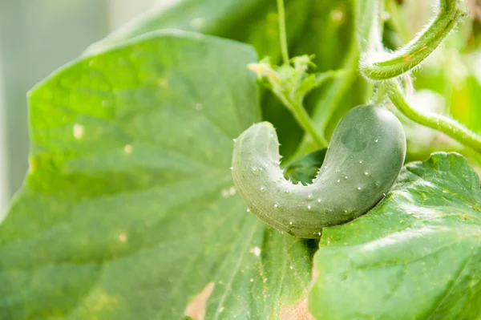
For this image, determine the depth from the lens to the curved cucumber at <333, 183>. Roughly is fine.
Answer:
42 centimetres.
